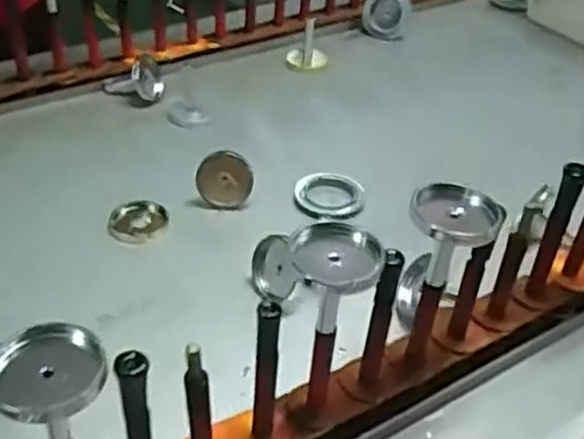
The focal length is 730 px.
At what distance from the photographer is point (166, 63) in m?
1.067

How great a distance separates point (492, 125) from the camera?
3.282 ft

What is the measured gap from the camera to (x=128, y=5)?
1015 millimetres

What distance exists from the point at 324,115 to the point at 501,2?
0.500 m

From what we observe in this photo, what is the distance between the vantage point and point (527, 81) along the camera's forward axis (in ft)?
3.555

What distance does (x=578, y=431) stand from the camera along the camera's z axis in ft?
1.579

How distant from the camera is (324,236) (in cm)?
49.6

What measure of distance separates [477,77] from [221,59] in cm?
38.6

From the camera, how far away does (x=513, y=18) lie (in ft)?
4.151

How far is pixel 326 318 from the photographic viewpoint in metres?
0.523

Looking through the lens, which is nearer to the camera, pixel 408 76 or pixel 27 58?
pixel 27 58

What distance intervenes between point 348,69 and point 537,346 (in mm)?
582

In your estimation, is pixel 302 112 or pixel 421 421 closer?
pixel 421 421

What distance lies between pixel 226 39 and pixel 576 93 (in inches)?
20.49

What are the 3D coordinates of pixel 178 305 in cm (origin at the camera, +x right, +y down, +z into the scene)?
(-11.2, 8.5, 71.8)

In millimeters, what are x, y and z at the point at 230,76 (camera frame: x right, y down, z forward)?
(-90, -210, 1072)

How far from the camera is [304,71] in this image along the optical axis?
1.122 m

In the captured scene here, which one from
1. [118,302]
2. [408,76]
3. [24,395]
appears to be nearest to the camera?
[24,395]

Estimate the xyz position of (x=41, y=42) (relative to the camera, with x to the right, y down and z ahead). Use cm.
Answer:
(-34.1, -24.0, 98.4)

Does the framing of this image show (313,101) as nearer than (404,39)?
Yes

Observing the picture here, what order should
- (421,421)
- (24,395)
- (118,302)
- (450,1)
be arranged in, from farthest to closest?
1. (450,1)
2. (118,302)
3. (421,421)
4. (24,395)

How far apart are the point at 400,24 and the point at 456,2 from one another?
7.80 inches

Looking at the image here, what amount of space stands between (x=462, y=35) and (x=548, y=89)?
0.700 feet
